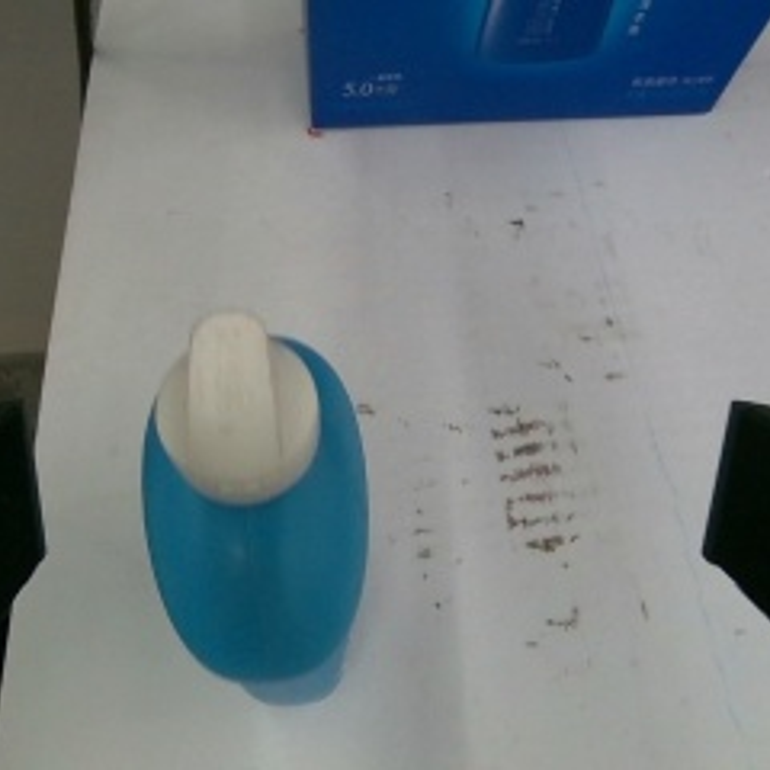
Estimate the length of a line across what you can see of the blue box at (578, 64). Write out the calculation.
Actual size ~ 24.1 cm
Opposite edges: (309, 64), (736, 64)
Apparent size = 736 - 309 = 427 px
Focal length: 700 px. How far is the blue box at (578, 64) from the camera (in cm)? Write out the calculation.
Depth = focal length * actual size / apparent size = 700 * 24.1 / 427 = 39.5 cm
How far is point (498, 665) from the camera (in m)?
0.29
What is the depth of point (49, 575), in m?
0.31
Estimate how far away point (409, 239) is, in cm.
38.9
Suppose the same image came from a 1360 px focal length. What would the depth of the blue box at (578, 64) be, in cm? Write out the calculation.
Depth = focal length * actual size / apparent size = 1360 * 24.1 / 427 = 76.8 cm
